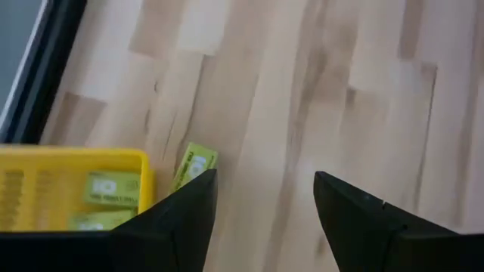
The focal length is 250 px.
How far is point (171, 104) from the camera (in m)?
0.253
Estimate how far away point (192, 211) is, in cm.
7.3
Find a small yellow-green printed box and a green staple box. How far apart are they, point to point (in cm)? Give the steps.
Small yellow-green printed box: at (111, 190), depth ≈ 22.2 cm
Green staple box: at (104, 220), depth ≈ 22.2 cm
Difference across the image ≈ 2.8 cm
Depth difference = 22.2 - 22.2 = 0.0 cm
Total distance = √(difference across the image² + depth difference²) = √(2.8² + 0.0²) = 2.8 cm
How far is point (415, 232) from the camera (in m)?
0.057
